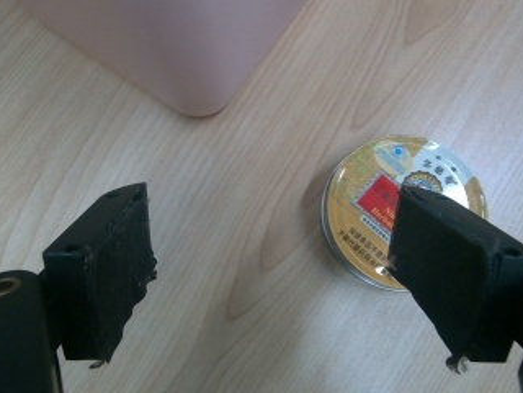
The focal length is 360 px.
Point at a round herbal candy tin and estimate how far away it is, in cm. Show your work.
Pixel: (396, 159)
Opposite edges: (339, 256), (453, 153)
Size in pixels = √((453 − 339)² + (256 − 153)²) = 154 px
Real size ≈ 6.9 cm
Distance = focal length × real size / size in pixels = 360 × 6.9 / 154 = 16.1 cm
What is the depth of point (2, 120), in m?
0.207
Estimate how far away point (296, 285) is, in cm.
17.5
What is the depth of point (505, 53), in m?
0.190
